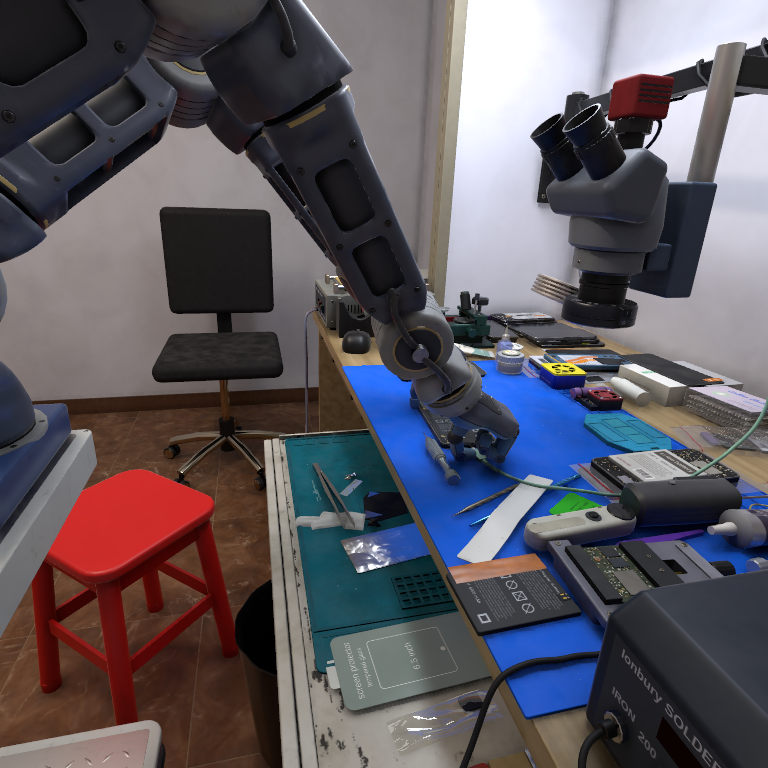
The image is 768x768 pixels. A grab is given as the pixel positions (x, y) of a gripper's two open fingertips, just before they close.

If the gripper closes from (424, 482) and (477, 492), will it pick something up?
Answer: No

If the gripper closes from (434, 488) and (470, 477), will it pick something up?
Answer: Yes

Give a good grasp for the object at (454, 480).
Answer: [[425, 476], [478, 485]]

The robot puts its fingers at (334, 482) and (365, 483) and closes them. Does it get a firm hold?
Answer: No

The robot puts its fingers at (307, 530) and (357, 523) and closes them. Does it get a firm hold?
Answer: No

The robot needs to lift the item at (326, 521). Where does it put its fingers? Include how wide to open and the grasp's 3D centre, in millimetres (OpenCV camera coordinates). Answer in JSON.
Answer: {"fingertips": [[315, 495], [347, 496]], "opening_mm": 43, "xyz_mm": [-71, 151, 687]}

